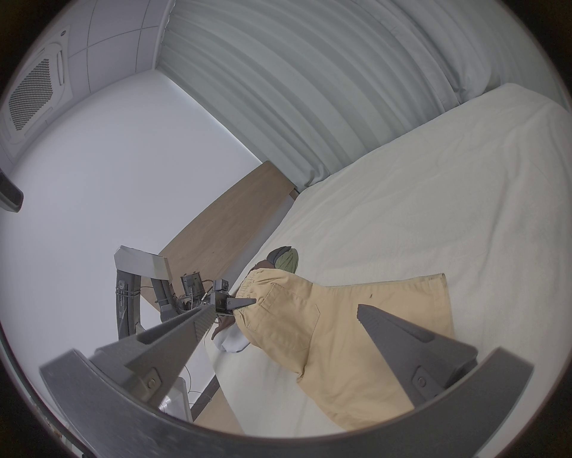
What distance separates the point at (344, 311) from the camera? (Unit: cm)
27.1 centimetres

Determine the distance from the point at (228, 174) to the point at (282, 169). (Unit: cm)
50.4 centimetres

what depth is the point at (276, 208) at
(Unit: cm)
135.4 centimetres

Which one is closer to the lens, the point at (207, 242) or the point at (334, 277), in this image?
the point at (334, 277)

